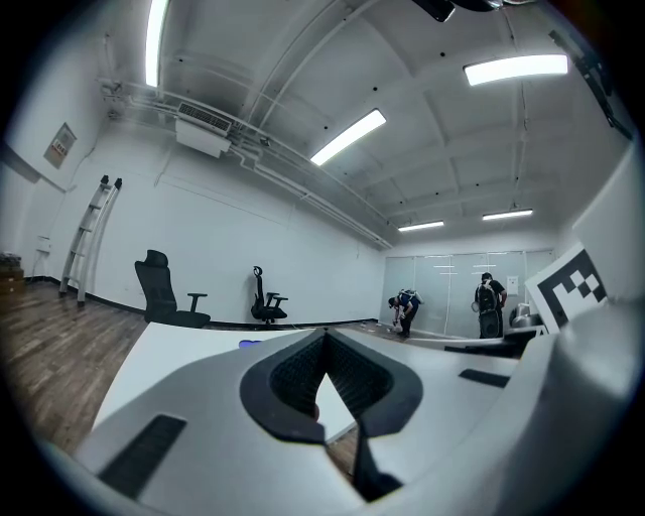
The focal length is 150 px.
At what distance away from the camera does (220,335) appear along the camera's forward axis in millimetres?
516

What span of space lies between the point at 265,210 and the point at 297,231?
2.670 ft

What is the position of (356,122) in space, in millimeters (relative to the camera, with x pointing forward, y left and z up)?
(1339, -363, 1498)

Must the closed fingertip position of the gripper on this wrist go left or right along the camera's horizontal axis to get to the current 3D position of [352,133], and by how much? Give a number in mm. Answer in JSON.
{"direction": "right", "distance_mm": 330}

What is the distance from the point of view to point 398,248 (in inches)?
194.21

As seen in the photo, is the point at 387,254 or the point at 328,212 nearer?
the point at 328,212

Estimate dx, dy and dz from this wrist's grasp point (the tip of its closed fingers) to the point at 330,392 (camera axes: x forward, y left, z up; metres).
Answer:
(0.209, -0.009, -0.298)

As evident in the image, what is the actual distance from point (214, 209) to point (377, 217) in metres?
4.230

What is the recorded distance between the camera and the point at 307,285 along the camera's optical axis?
333.5cm

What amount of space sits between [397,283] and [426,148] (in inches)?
151.68

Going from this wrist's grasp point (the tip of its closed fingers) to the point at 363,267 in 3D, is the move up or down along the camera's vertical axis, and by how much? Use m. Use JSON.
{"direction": "down", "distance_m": 0.264}

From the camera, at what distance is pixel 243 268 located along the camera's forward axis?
248.6cm

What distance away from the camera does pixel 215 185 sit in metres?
2.191

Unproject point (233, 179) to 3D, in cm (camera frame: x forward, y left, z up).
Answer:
(240.0, 166.3, 143.8)

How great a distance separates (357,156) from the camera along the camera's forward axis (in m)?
2.821

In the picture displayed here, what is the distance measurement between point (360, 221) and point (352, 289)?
2.026 metres

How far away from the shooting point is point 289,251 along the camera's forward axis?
10.196 ft

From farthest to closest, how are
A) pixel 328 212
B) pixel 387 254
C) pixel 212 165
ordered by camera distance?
pixel 387 254 > pixel 328 212 > pixel 212 165

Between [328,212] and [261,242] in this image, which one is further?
[328,212]

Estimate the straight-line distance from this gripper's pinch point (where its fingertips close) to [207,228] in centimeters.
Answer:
282.6

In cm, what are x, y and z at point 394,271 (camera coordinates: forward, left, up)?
(483.9, -239.2, -47.5)

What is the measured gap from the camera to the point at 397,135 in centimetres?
210.8

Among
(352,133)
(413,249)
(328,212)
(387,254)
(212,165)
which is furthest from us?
(387,254)

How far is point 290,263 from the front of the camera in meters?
3.099

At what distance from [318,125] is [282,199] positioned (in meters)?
1.593

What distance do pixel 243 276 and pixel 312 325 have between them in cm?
190.9
